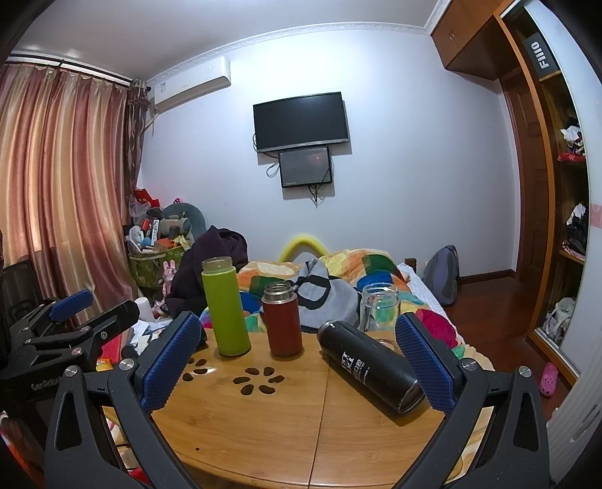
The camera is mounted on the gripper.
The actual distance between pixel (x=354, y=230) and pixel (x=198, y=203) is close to 5 ft.
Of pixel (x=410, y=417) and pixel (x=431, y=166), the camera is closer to pixel (x=410, y=417).
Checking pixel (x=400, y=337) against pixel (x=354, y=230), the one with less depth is pixel (x=400, y=337).
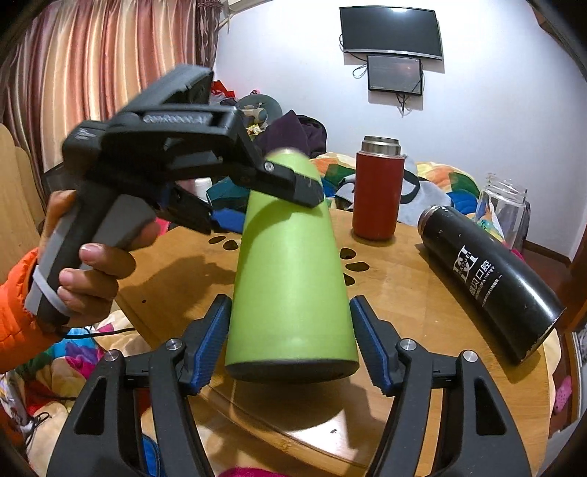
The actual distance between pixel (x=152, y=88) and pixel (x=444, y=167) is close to 3 ft.
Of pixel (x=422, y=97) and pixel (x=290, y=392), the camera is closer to pixel (x=290, y=392).
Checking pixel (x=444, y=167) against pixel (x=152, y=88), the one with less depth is pixel (x=152, y=88).
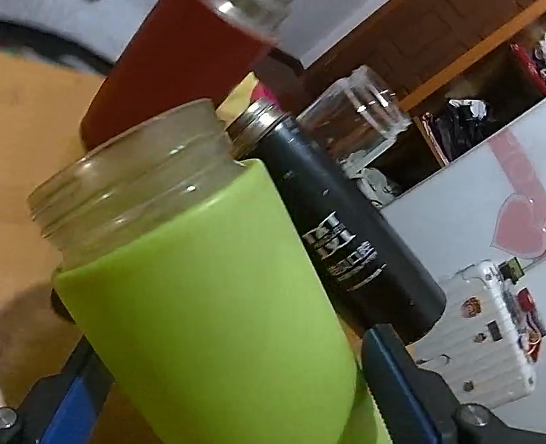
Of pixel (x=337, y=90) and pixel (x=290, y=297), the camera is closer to pixel (x=290, y=297).
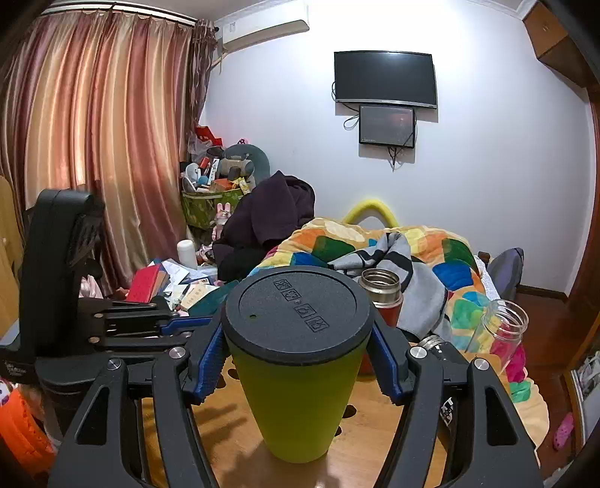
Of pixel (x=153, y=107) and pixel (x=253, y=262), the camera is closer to pixel (x=253, y=262).
